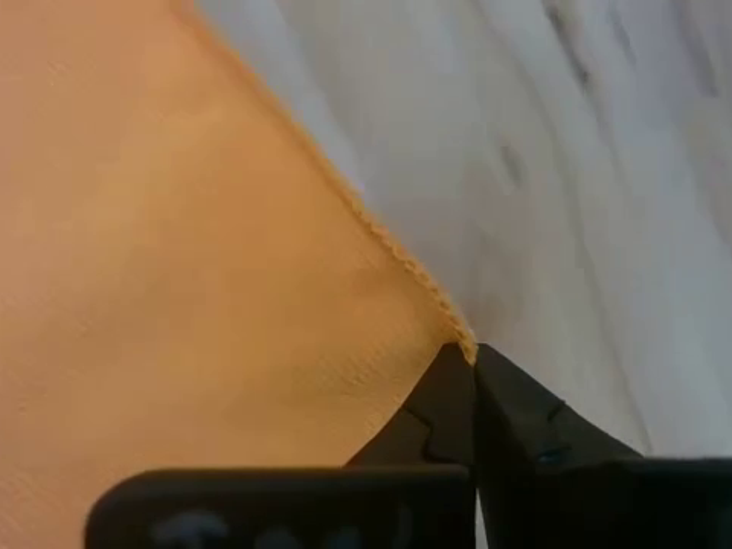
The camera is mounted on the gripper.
What is the Euclidean distance between the spot at pixel x=125, y=357 and the spot at pixel x=163, y=267? Report lengths in millimetres. No need to be exact. Say it as you would aloud.
Twenty-five millimetres.

Can you tell me which is farther away, the spot at pixel x=34, y=61 or the spot at pixel x=627, y=41?
The spot at pixel x=627, y=41.

Along the viewing direction, how far away is the spot at pixel x=125, y=357? Report lengths in millimetres. No need to be exact. Say it as you would aloud.
One hundred thirty-four millimetres.

Where along the depth axis is the spot at pixel x=354, y=333, counting from the camera? Report lengths in millimetres. No need to be exact. Say it as you would aloud.
One hundred thirty-eight millimetres.

In terms of depth, which comes first from the camera: the spot at pixel x=163, y=267 or the spot at pixel x=677, y=183?
The spot at pixel x=163, y=267.

Guess how far the spot at pixel x=606, y=46 is from the lens. Report lengths in millimetres. No need to be exact. Say it as you would aloud.
One hundred fifty-six millimetres.

how far is it the spot at pixel x=34, y=61 to the spot at pixel x=677, y=183
Report lengths in millimetres. No need to be exact. Say it as you would aloud.
One hundred ninety-three millimetres.

